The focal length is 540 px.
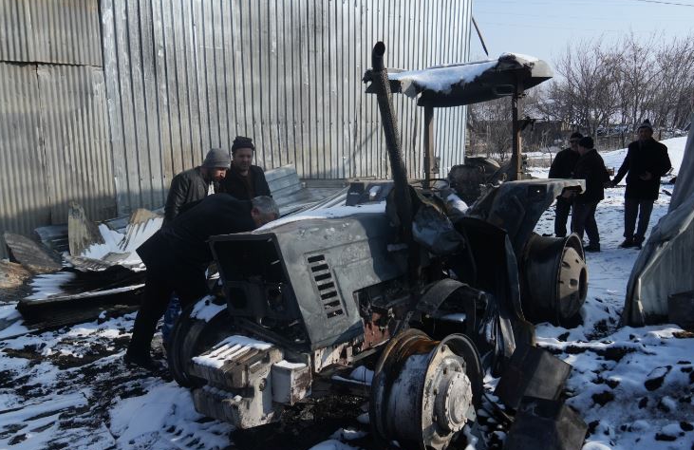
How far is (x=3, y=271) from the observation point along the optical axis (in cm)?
616

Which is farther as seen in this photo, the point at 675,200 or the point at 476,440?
the point at 675,200

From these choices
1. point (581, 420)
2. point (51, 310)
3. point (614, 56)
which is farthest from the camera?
point (614, 56)

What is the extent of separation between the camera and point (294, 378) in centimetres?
265

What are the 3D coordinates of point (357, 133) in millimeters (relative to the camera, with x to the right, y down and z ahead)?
(213, -1844, 10885)

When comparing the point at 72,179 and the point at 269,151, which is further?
the point at 269,151

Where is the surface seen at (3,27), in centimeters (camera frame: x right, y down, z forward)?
(-432, -249, 685)

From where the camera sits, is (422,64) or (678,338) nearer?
(678,338)

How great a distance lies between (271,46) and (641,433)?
8.17m

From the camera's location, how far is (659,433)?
2.76 meters

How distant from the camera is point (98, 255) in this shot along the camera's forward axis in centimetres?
706

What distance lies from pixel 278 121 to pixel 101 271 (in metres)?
4.54

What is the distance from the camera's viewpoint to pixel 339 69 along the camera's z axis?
33.9 ft

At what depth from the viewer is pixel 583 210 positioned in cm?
711

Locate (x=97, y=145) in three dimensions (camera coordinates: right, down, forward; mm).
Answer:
(-3500, -1112, 7617)

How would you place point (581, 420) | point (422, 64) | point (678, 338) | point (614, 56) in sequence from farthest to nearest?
point (614, 56) > point (422, 64) > point (678, 338) > point (581, 420)

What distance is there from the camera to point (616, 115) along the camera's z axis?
30.7 meters

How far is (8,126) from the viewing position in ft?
22.9

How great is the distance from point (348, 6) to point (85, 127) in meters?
5.34

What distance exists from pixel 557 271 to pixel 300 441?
2453mm

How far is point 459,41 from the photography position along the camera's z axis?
1262cm

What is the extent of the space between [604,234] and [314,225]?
23.5 feet

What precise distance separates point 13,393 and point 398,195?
10.4 feet
